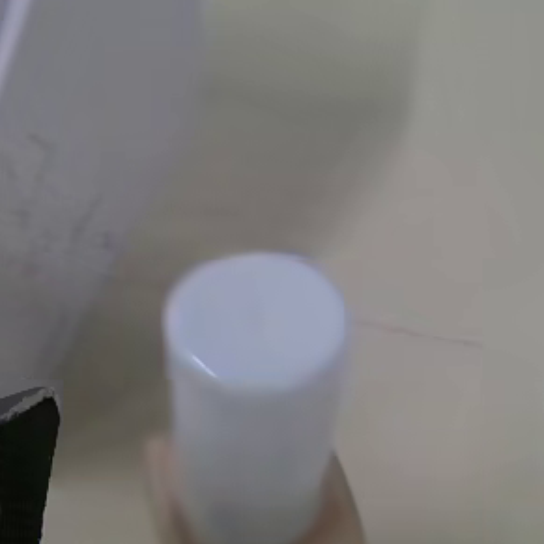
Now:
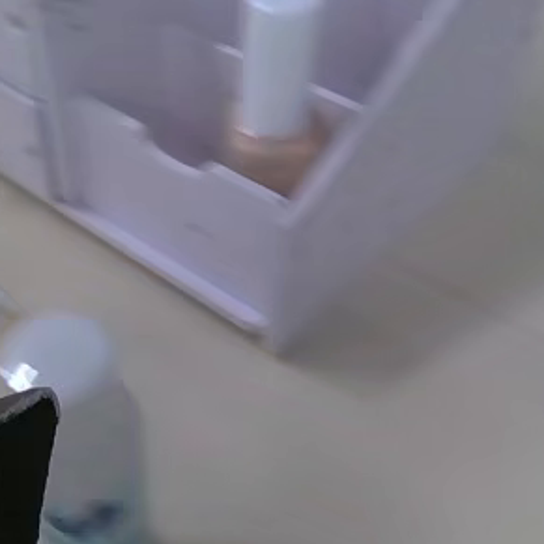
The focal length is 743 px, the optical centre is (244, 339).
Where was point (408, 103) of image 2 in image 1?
[45, 78]
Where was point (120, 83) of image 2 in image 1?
out of view
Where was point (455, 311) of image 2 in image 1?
hidden
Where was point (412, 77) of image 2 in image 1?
[32, 40]
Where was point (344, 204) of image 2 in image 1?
[7, 242]
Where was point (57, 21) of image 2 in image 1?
out of view
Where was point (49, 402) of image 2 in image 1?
on the gripper
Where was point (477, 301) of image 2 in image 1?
hidden
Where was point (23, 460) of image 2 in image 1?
on the gripper
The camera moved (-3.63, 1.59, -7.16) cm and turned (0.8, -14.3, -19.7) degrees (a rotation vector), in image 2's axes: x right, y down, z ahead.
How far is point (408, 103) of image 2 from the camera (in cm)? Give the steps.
Same point in image 1: (45, 78)
Lens distortion: small
Corrected for the turn = (45, 78) rotated by (-0.8, 14.3, 19.7) degrees = (326, 75)
Disparity in x = 326 − 408 = -82 px
Pixels from centre = 326 − 244 = 82 px
Depth = (focal length × move right − pixels from centre × move ahead) / disparity = (743 × (-3.63) − 82 × (-7.16)) / (-82) = (-2697.09 − (-587.12)) / (-82) = -2109.97 / (-82) = 25.7 cm
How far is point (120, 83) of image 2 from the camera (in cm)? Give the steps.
Same point in image 1: out of view, so can't triangulate
Depth by eye ≈ 29.2 cm
